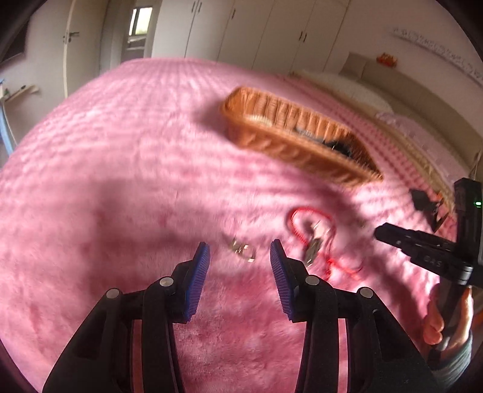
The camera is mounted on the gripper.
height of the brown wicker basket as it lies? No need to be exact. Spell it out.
Six centimetres
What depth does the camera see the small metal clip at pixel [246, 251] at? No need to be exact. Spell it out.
Sixteen centimetres
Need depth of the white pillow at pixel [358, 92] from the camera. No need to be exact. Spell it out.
Eighty-seven centimetres
